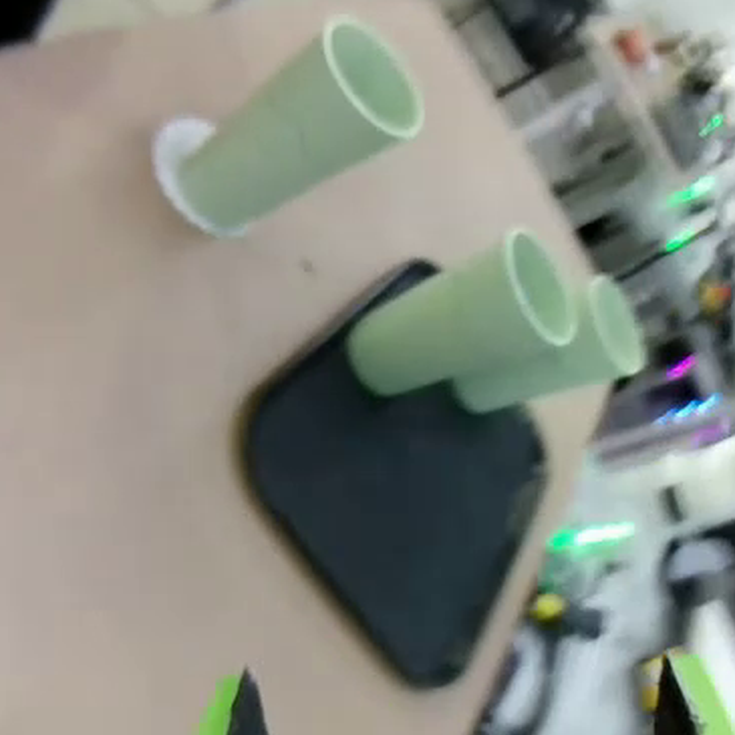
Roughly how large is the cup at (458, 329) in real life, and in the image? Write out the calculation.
True span ≈ 17.1 cm
Opposite edges: (360, 382), (558, 277)
Apparent span = √((558 - 360)² + (382 - 277)²) = 224 px
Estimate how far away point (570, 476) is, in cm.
80.5
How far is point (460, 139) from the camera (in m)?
0.846
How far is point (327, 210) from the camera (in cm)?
60.3
